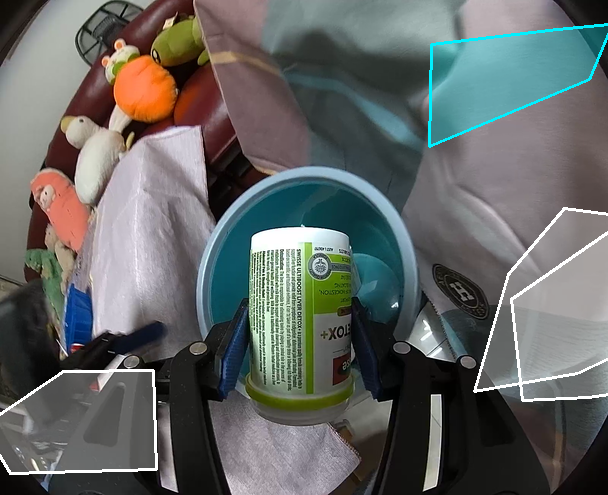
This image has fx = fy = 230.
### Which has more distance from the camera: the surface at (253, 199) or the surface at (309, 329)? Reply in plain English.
Of the surface at (309, 329) and the surface at (253, 199), the one farther from the camera is the surface at (253, 199).

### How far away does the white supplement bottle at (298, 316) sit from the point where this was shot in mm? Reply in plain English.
The estimated depth of the white supplement bottle at (298, 316) from the camera is 89 millimetres.

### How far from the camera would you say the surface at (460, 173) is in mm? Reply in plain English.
Seen from the camera, the surface at (460, 173) lies at a depth of 91 millimetres.

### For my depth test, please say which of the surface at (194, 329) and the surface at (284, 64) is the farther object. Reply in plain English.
Of the surface at (194, 329) and the surface at (284, 64), the one sitting further away is the surface at (194, 329).

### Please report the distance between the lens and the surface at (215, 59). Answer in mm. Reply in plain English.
In this image, the depth of the surface at (215, 59) is roughly 212 millimetres.

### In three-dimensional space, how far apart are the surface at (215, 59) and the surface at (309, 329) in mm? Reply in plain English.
The 3D distance between the surface at (215, 59) and the surface at (309, 329) comes to 317 millimetres.

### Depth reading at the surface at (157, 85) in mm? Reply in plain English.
The range from the camera to the surface at (157, 85) is 555 millimetres.

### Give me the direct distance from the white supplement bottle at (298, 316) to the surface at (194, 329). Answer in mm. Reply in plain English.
In the real scene, the white supplement bottle at (298, 316) and the surface at (194, 329) are separated by 191 millimetres, point to point.

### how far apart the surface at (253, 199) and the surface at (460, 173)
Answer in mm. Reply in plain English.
Measured point to point, the surface at (253, 199) and the surface at (460, 173) are 211 millimetres apart.

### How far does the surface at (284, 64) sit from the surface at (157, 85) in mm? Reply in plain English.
The 3D distance between the surface at (157, 85) and the surface at (284, 64) comes to 747 millimetres.

